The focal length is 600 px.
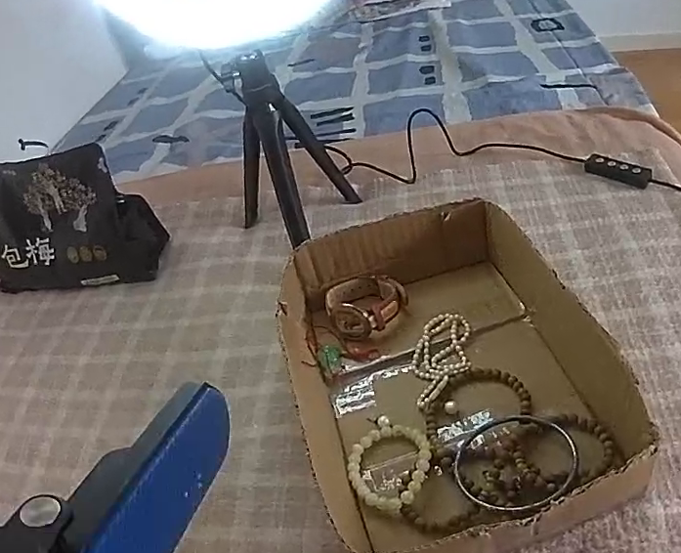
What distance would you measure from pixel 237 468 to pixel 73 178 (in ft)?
1.049

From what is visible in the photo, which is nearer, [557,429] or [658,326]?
[557,429]

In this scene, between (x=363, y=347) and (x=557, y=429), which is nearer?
(x=557, y=429)

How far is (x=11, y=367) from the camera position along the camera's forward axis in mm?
520

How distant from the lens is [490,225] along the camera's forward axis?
1.505 feet

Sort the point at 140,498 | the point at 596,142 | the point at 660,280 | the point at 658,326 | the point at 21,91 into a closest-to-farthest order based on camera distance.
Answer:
1. the point at 140,498
2. the point at 658,326
3. the point at 660,280
4. the point at 596,142
5. the point at 21,91

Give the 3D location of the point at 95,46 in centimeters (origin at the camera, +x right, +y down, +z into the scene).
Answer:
(-56.0, -47.5, 117.7)

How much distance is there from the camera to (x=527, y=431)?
0.339m

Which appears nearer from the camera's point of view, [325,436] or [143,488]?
[143,488]

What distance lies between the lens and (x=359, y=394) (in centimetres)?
41.0

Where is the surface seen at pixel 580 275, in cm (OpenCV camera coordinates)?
(18.9, 0.1, 44.9)

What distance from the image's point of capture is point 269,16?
0.431 meters

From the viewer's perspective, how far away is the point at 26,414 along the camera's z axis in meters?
0.469

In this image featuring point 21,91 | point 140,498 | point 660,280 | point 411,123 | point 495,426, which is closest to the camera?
point 140,498

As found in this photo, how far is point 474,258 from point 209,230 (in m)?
0.292

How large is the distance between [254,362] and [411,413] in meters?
0.138

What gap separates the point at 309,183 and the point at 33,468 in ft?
1.356

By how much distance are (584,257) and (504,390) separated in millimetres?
153

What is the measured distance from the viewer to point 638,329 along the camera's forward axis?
0.392m

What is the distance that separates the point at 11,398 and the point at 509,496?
434mm

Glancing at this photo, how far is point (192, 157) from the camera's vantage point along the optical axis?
0.808 m

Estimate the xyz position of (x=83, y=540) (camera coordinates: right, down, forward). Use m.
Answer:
(-0.038, 0.037, 0.074)

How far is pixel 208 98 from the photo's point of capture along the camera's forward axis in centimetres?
100.1
